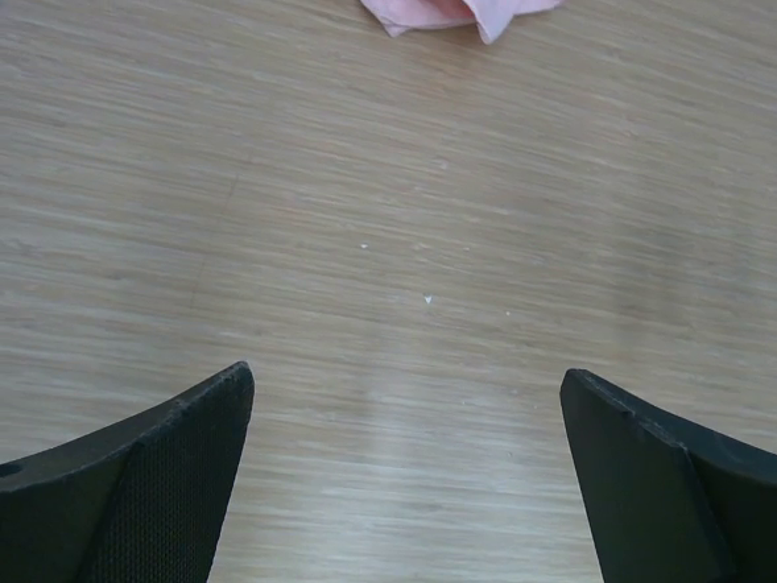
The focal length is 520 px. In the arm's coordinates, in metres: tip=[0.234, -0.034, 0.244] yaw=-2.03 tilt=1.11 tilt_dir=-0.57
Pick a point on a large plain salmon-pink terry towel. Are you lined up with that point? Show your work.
Large plain salmon-pink terry towel: at (403, 13)
Spot straight below the gripper: (341, 408)
Offset right in the image ~ 0.037 m
Offset up in the image ~ 0.322 m
Image right, in the arm's axes = (cos(yaw), sin(yaw)) = (cos(-2.03), sin(-2.03)) = (-0.443, -0.896)
Image up, in the arm's axes = (-sin(yaw), cos(yaw)) = (0.896, -0.443)
Move = offset right * image right + offset up * image up = 0.037 * (-0.443, -0.896) + 0.322 * (0.896, -0.443) = (0.272, -0.176) m
Target = tip + move = (0.234, -0.034) + (0.272, -0.176) = (0.506, -0.210) m
Distance to move = sqrt(0.272**2 + (-0.176)**2) = 0.324 m
Lined up (within 0.02 m)? 0.324 >= 0.02, so no
